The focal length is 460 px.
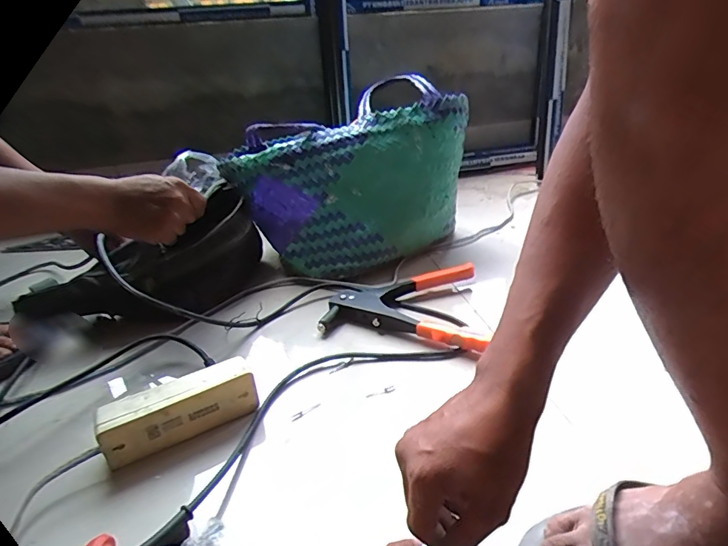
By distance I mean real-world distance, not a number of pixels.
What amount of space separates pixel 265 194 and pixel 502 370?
54.9 centimetres

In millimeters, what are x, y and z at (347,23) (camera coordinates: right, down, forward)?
(-38, -570, 1061)

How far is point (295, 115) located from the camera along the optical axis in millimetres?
1234

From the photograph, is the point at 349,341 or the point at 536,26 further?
the point at 536,26

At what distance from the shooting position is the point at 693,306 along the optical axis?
244mm

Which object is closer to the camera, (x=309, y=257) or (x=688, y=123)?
(x=688, y=123)

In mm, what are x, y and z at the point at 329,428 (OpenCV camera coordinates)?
(-39, 177, 529)

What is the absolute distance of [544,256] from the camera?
33.8 cm

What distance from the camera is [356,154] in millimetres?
769

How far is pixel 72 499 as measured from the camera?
1.468ft

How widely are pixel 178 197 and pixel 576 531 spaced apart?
569mm

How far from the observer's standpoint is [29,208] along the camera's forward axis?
19.94 inches

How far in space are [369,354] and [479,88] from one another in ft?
3.217

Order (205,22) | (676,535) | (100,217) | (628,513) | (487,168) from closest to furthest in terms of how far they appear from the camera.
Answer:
(676,535), (628,513), (100,217), (205,22), (487,168)

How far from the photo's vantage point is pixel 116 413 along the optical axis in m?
0.464

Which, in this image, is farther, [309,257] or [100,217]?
[309,257]

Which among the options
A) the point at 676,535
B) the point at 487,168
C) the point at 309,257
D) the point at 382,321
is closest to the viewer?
the point at 676,535

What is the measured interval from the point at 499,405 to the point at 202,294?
20.81 inches

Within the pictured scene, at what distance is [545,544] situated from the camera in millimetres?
359

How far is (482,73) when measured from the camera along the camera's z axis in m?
1.291

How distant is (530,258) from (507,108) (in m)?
1.123

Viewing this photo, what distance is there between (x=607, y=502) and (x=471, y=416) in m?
0.147

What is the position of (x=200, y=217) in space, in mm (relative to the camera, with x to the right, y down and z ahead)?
(-240, -82, 684)
